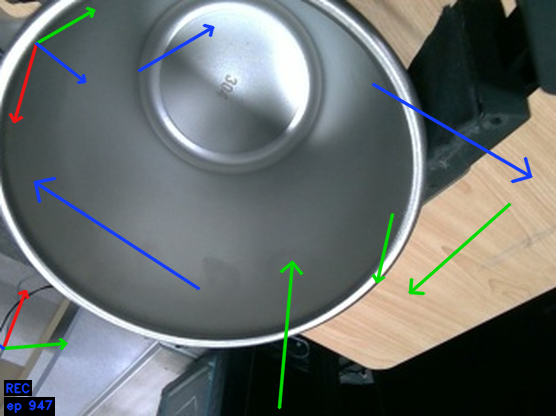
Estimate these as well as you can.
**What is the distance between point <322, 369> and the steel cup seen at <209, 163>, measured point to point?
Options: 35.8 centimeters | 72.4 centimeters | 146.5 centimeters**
146.5 centimeters

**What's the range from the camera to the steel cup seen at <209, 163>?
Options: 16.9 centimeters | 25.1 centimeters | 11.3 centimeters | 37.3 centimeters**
11.3 centimeters

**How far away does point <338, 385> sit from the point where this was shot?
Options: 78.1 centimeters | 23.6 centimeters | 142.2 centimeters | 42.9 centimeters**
142.2 centimeters

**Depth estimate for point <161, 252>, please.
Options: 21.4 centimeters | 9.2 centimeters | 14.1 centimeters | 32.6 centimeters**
9.2 centimeters

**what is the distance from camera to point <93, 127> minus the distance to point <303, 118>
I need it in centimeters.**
-2.1 centimeters.

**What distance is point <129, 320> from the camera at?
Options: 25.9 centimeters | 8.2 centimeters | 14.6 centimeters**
8.2 centimeters

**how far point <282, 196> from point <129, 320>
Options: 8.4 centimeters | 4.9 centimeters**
4.9 centimeters

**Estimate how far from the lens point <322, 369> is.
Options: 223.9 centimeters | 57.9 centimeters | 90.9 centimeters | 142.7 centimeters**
142.7 centimeters

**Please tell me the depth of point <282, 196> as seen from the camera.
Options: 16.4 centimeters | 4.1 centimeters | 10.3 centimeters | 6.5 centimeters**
10.3 centimeters

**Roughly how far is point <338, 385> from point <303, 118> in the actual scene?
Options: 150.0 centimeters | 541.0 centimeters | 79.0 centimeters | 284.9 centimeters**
150.0 centimeters

